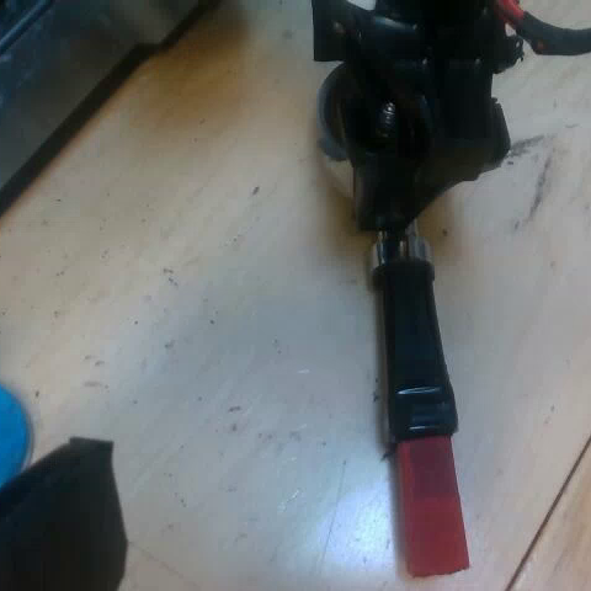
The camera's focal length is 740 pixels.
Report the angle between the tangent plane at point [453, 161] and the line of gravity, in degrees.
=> about 0 deg
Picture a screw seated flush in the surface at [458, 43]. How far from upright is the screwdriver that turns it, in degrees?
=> about 34 deg
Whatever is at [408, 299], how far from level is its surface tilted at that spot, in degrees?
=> about 6 deg
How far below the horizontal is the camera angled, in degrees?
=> about 69 deg
